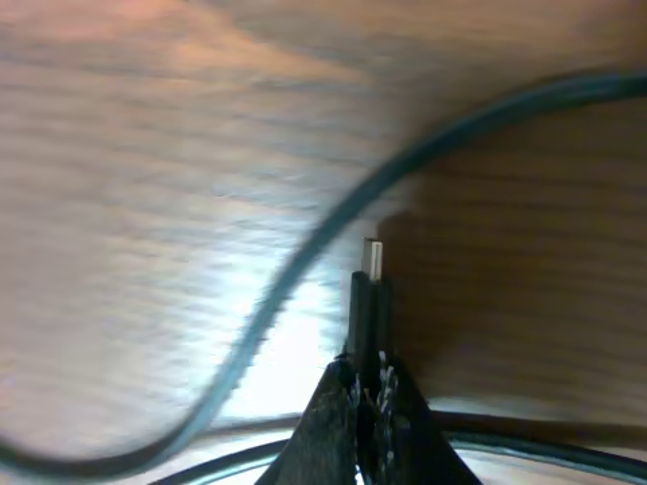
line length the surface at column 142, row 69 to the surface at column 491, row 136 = 7.4 cm.
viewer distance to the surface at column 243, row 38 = 8.9 cm.
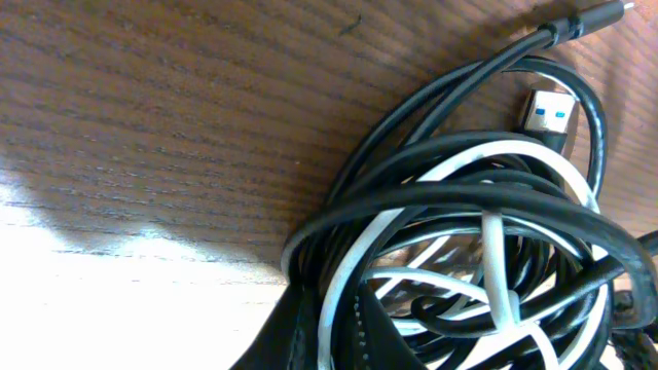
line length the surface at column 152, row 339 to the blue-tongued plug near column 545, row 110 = 13.8 cm.
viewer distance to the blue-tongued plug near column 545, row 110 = 10.4 cm.
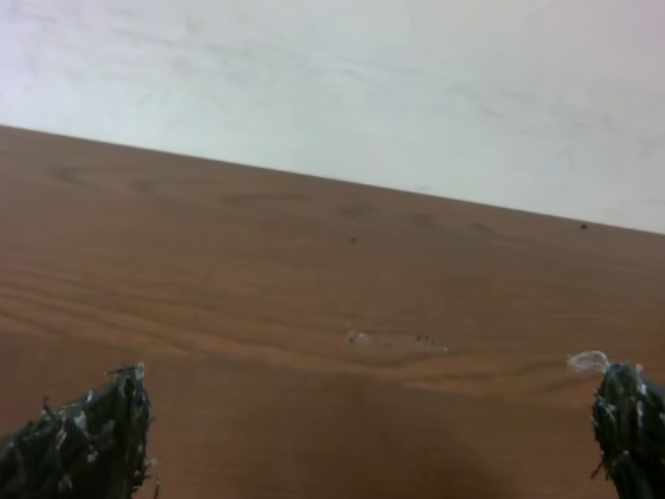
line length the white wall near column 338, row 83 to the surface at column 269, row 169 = 14.8 cm.
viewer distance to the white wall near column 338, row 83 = 54.7 cm.
